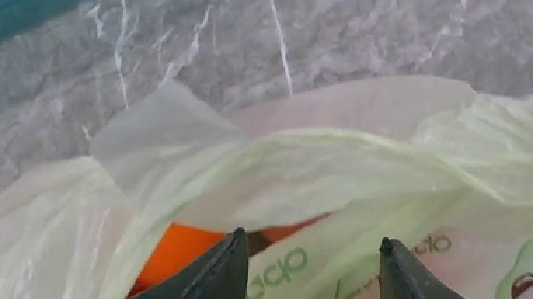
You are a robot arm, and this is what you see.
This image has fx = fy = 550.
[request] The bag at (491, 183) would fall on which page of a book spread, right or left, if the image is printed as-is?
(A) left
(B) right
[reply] B
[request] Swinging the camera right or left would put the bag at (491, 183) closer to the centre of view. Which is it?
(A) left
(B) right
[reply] B
